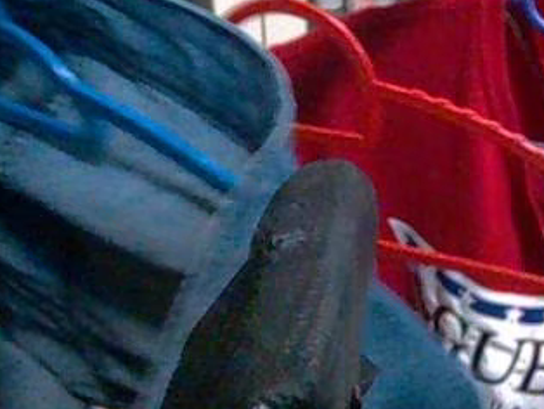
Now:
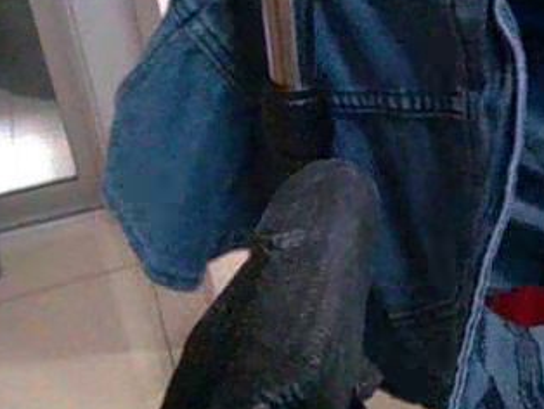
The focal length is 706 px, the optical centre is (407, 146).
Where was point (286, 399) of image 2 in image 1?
on the gripper
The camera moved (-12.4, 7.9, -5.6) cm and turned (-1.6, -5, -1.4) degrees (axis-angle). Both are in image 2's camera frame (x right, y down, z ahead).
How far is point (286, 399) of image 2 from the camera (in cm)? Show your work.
Same point in image 1: it moves with the camera, so can't triangulate
Depth by eye ≈ 5.9 cm
